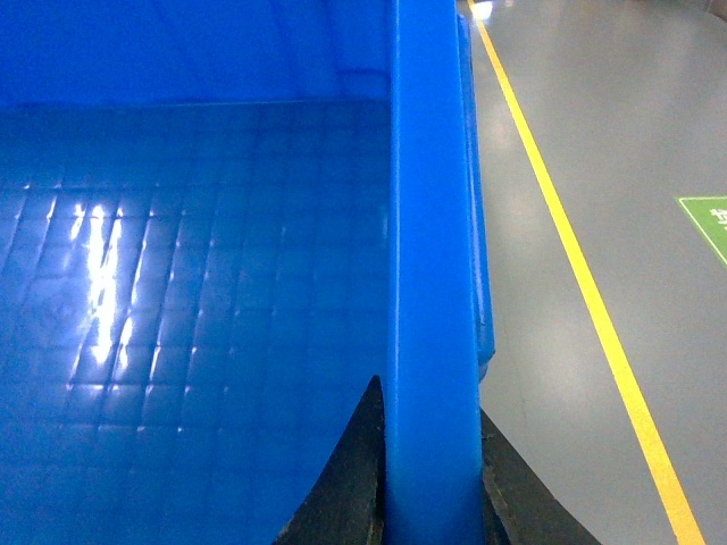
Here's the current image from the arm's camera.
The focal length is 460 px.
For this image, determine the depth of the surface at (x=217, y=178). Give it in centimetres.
The surface at (x=217, y=178) sits about 28.5 centimetres away.

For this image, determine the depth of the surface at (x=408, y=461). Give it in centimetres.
It's about 7.1 centimetres away.

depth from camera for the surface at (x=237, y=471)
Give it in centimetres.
Maybe 22.3 centimetres.

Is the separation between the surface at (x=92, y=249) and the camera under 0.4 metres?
Yep.

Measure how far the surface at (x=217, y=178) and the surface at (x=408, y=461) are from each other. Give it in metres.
I get 0.255 metres.

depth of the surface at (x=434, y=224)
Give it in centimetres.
Roughly 8.8 centimetres.

